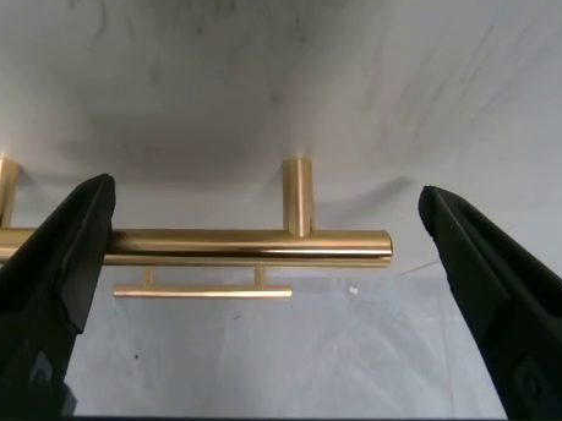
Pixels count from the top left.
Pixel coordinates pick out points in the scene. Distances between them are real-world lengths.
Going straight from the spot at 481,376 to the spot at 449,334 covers 6 centimeters.
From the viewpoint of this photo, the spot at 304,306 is 52 centimeters away.
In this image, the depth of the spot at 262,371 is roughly 49 centimeters.
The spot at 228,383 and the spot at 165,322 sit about 11 centimeters from each other.
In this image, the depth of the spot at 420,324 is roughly 52 centimeters.
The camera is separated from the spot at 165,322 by 50 centimeters.
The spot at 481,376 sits 51 centimeters from the camera.
